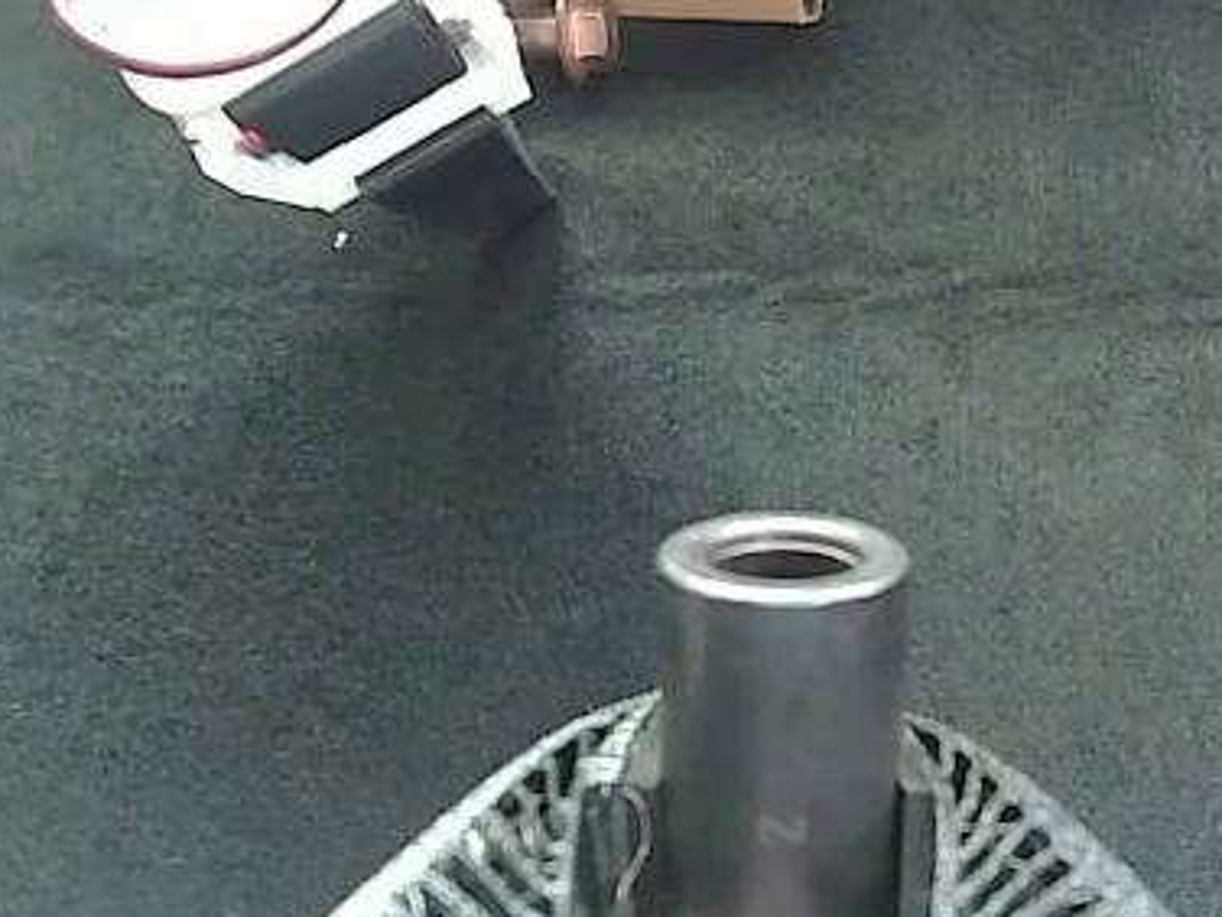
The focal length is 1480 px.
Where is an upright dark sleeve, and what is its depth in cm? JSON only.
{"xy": [784, 752], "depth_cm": 11.3}
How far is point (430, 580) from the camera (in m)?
0.278
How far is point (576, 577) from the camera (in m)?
0.278
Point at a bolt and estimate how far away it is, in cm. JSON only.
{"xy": [576, 43], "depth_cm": 29.6}
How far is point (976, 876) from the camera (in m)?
0.110
